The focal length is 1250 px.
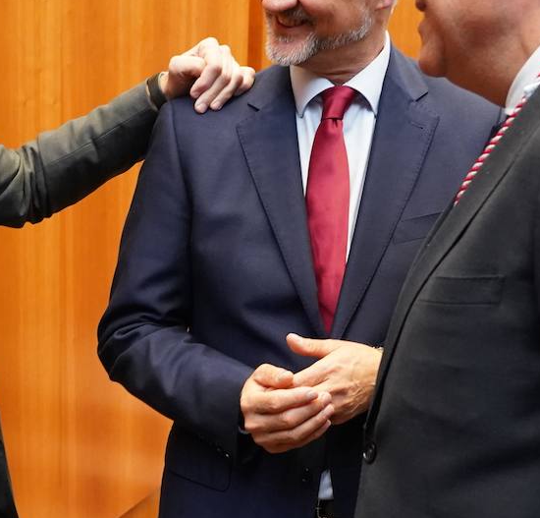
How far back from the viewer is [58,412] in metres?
2.77

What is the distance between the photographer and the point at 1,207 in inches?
82.5

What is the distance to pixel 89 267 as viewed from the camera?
2.89 meters

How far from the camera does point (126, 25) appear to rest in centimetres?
298

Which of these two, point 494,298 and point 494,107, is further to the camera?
point 494,107

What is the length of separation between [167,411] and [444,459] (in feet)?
2.20

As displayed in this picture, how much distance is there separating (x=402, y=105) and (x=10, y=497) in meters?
0.86

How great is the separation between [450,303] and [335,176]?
665 millimetres

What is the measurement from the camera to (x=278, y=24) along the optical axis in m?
1.91

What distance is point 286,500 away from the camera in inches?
72.0

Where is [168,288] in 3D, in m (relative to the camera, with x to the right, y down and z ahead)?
(-0.16, 0.05, 1.94)

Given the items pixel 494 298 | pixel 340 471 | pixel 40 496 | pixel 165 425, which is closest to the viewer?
pixel 494 298

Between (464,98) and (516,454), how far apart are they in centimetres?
88

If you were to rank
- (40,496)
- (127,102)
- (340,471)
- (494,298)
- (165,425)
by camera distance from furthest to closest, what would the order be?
1. (165,425)
2. (40,496)
3. (127,102)
4. (340,471)
5. (494,298)

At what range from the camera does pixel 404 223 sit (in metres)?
1.84

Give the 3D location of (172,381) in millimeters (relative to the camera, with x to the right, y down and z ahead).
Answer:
(-144, 180, 1829)

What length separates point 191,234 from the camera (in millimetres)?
1928

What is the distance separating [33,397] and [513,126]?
64.1 inches

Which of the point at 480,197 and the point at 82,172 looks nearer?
the point at 480,197

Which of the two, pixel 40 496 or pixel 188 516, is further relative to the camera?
pixel 40 496

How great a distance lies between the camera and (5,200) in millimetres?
2090

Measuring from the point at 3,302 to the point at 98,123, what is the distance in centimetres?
55

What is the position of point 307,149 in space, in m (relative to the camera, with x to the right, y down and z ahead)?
(0.06, -0.16, 1.94)
